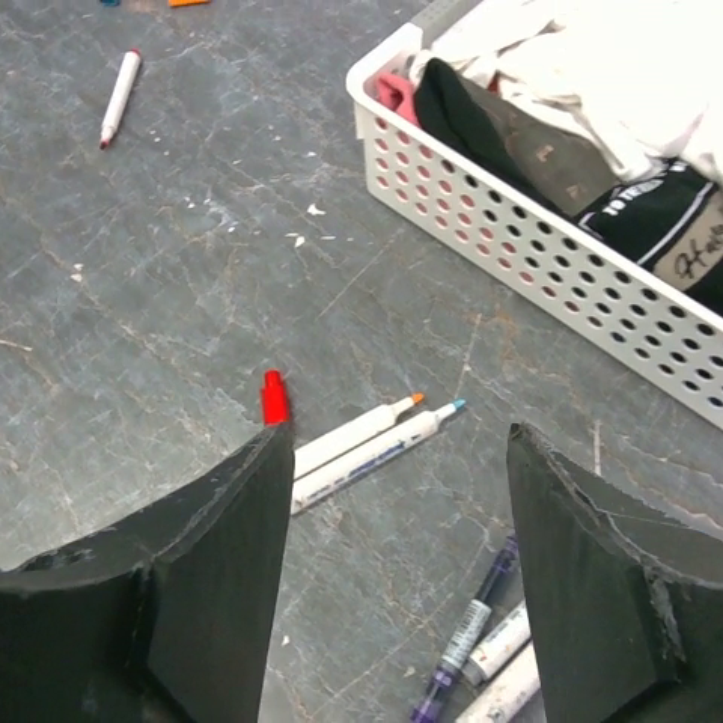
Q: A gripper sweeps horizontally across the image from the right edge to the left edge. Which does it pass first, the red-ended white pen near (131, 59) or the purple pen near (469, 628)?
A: the purple pen
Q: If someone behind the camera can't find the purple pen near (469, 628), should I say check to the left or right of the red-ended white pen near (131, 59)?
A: right
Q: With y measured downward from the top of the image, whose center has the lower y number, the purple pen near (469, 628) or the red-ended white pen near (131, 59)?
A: the red-ended white pen
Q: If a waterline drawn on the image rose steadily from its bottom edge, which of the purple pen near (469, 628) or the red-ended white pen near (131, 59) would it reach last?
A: the red-ended white pen
